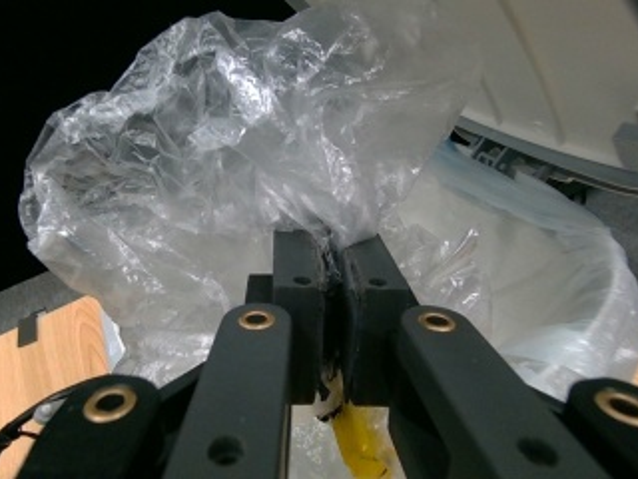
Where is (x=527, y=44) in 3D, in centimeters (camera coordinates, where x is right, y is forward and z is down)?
(6.8, 14.8, -6.4)

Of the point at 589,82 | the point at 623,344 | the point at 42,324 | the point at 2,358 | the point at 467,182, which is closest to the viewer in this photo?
the point at 589,82

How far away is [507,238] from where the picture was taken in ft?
0.758

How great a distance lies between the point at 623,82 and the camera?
0.133 meters

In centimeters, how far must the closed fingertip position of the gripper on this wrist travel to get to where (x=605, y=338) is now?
10.4

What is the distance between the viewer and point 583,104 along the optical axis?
6.18 inches

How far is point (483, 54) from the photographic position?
17.3cm

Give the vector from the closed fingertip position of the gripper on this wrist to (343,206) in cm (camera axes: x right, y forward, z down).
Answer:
(0.5, -1.0, -1.4)

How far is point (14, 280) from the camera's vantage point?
133.7cm

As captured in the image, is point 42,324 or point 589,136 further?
point 42,324

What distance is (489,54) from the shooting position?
0.170m

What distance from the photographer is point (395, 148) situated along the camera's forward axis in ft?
0.388

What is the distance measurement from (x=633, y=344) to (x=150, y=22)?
1.205 m

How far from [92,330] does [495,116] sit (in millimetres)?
463

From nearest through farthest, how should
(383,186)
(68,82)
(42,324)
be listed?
(383,186) < (42,324) < (68,82)

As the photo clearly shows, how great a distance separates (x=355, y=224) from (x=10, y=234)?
1.463 meters

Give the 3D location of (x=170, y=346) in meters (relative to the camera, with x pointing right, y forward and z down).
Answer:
(-0.046, 0.130, 0.033)

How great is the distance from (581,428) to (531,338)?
0.102 metres

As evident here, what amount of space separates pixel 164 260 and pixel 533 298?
6.90 inches

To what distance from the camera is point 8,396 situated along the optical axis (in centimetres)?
41.7

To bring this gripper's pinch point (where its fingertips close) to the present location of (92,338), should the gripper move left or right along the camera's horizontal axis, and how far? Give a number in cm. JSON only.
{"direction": "left", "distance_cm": 25.5}

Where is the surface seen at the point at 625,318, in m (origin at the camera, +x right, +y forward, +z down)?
(0.108, 0.162, 0.028)

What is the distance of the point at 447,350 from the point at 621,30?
0.102 meters

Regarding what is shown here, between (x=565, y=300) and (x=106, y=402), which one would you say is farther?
(x=565, y=300)

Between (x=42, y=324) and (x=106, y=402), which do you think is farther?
(x=42, y=324)

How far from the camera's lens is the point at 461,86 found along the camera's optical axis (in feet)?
0.424

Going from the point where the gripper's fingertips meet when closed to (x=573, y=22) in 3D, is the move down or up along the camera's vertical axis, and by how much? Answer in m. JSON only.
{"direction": "up", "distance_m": 0.066}
